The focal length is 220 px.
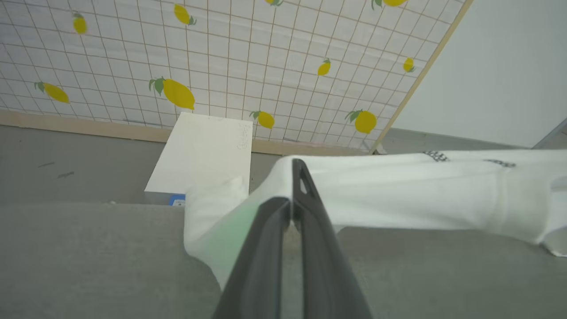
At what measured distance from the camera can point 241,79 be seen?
0.601 m

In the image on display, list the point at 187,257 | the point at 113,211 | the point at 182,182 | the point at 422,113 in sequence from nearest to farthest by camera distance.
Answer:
the point at 187,257, the point at 113,211, the point at 182,182, the point at 422,113

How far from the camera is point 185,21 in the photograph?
19.36 inches

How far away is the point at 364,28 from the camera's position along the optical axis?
1.741ft

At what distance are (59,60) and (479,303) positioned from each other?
916 millimetres

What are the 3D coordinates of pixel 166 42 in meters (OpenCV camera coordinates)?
(-0.280, -0.265, 0.520)

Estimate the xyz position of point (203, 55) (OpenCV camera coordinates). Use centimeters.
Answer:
(-19.8, -24.5, 54.7)

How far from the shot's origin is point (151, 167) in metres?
0.672

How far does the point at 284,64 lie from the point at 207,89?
0.226 meters

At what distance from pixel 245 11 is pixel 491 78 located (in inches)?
39.88

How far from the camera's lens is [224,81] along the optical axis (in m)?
0.602

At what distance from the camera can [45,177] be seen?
58.0cm

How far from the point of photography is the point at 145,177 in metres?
0.644

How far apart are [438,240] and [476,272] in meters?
0.048

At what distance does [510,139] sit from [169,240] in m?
1.650

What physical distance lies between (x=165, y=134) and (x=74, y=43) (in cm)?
31.9

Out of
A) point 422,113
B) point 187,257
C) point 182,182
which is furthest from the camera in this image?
point 422,113

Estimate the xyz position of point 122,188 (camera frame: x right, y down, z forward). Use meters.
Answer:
(-0.453, 0.105, 0.606)

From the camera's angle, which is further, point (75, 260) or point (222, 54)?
point (222, 54)

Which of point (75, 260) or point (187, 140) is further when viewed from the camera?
point (187, 140)

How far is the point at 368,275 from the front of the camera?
0.213 m

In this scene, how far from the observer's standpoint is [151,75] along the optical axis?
576 mm

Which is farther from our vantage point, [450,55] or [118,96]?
[450,55]
